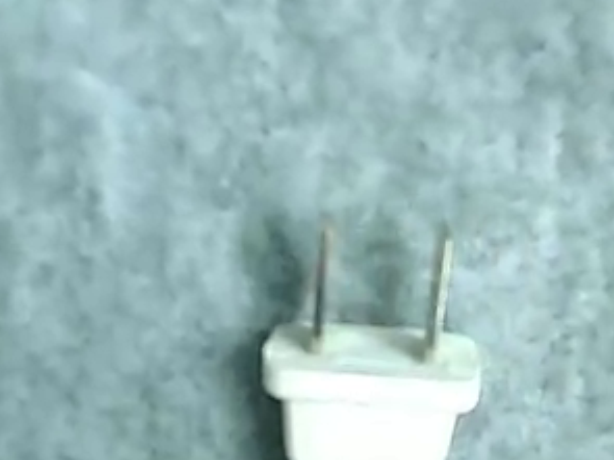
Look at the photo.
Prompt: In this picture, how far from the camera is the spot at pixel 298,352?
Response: 10.1cm

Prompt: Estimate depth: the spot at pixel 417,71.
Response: 10.0cm

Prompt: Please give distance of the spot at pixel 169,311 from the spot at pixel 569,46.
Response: 5.2cm

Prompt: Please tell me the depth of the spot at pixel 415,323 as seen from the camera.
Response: 10.6cm

